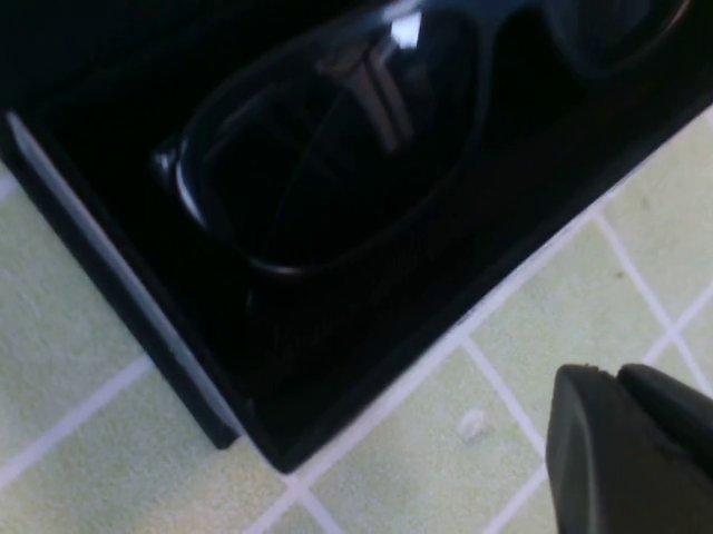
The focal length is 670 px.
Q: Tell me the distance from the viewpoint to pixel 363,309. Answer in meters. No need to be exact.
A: 0.11 m
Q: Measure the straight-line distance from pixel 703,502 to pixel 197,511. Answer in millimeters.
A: 93 mm
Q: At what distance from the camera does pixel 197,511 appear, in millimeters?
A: 131 mm
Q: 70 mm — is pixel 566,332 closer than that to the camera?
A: No
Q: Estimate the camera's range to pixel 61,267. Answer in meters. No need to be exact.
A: 0.13 m
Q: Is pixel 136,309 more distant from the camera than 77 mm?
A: Yes
